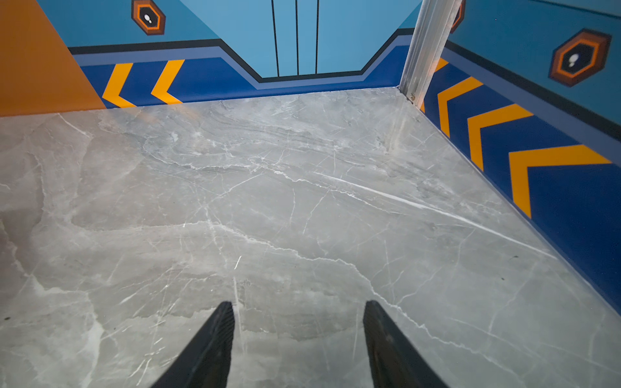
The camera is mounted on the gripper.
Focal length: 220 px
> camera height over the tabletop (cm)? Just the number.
17.8
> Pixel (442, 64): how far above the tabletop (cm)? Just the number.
3.8
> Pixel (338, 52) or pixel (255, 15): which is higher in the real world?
pixel (255, 15)
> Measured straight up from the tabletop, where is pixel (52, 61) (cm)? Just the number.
5.9
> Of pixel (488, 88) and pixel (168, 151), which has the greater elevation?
pixel (488, 88)
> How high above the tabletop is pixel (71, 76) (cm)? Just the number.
3.8
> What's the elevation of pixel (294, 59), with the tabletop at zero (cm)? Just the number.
3.6
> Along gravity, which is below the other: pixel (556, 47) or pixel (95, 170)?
pixel (95, 170)
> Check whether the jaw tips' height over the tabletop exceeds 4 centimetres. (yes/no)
Yes.
